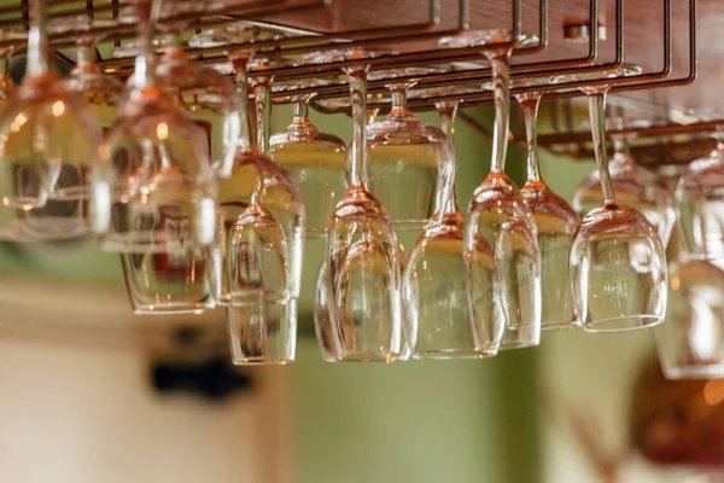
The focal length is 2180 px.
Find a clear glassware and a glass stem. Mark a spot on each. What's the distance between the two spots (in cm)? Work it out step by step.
Clear glassware: pixel (501, 226), depth ~ 148.6 cm
Glass stem: pixel (245, 121), depth ~ 145.9 cm
Difference in the image plane ~ 18.7 cm
Depth difference = 148.6 - 145.9 = 2.7 cm
Straight-line distance = sqrt(difference in the image plane**2 + depth difference**2) = sqrt(18.7**2 + 2.7**2) = 18.9 cm
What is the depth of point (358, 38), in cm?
138.9
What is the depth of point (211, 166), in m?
1.286
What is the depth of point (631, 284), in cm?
155.2
